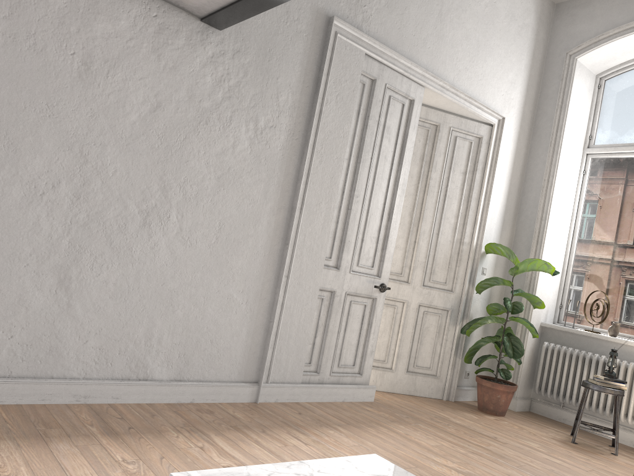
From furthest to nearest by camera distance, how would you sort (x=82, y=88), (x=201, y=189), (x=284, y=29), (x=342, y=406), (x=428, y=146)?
(x=428, y=146)
(x=342, y=406)
(x=284, y=29)
(x=201, y=189)
(x=82, y=88)

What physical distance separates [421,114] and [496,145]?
2.90 feet

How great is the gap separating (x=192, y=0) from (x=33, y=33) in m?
0.90

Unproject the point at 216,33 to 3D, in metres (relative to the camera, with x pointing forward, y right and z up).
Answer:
(3.59, -0.66, 1.37)

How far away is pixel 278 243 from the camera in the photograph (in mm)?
4045

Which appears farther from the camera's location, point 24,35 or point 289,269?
point 289,269

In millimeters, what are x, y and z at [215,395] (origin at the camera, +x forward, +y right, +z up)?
(3784, -702, -1053)

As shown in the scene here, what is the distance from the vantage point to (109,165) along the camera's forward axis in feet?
10.6

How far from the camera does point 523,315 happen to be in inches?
225

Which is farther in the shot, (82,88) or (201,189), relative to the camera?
(201,189)

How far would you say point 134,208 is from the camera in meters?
3.35

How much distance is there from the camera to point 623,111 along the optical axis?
5.84 m

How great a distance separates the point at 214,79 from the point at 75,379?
205 cm

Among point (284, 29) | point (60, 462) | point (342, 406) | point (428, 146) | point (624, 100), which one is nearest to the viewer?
point (60, 462)

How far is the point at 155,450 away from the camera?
8.97 feet

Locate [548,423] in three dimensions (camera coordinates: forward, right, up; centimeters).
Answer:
(535, 226, -176)

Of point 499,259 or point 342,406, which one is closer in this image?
point 342,406

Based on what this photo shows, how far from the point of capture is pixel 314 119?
13.4ft

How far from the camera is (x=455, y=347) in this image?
548 centimetres

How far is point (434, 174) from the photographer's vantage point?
5415mm

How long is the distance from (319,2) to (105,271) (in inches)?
97.1

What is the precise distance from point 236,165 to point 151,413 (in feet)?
5.51

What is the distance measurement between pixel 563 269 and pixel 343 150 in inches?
123
